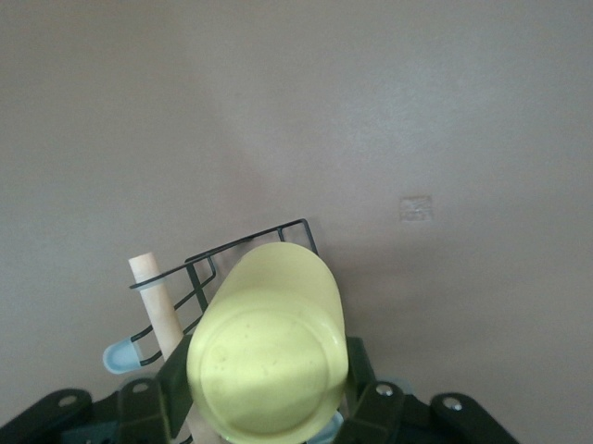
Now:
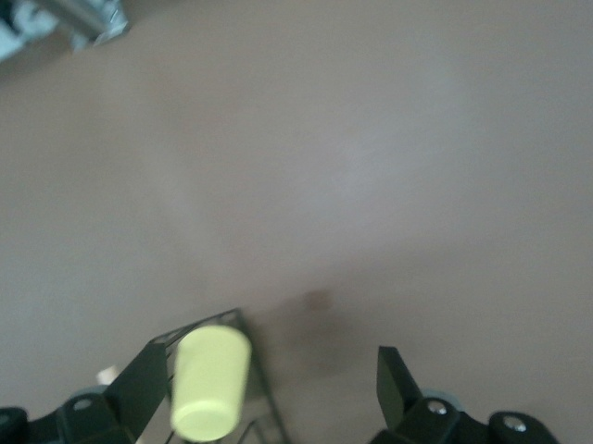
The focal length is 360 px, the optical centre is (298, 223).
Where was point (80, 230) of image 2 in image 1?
[97, 120]
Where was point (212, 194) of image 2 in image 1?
[271, 68]
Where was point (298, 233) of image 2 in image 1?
[388, 120]
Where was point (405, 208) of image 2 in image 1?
[541, 83]
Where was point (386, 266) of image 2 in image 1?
[509, 165]
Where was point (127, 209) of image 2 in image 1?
[158, 91]
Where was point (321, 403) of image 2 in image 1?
[406, 345]
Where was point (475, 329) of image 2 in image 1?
out of view
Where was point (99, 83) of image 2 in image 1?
out of view
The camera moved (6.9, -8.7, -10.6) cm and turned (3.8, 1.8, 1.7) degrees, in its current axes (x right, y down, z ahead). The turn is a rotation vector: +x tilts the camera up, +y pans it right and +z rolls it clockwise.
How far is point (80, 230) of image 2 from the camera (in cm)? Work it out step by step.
Match in image 1: (97, 120)
Lens distortion: small
Corrected for the turn = (97, 120) rotated by (-3.8, -1.8, -1.7) degrees = (83, 150)
Parallax in y = 150 - 230 = -80 px
Pixels from centre = 150 - 223 = -73 px
Depth = (focal length * move down - pixels from centre * move ahead) / parallax = (360 * (-8.7) - (-73) * (-10.6)) / (-80) = (-3132 - 773.8) / (-80) = -3905.8 / (-80) = 48.8 cm
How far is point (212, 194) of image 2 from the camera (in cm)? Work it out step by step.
Match in image 1: (271, 68)
Lens distortion: small
Corrected for the turn = (271, 68) rotated by (-3.8, -1.8, -1.7) degrees = (256, 96)
Parallax in y = 96 - 194 = -98 px
Pixels from centre = 96 - 223 = -127 px
Depth = (focal length * move down - pixels from centre * move ahead) / parallax = (360 * (-8.7) - (-127) * (-10.6)) / (-98) = (-3132 - 1346.2) / (-98) = -4478.2 / (-98) = 45.7 cm
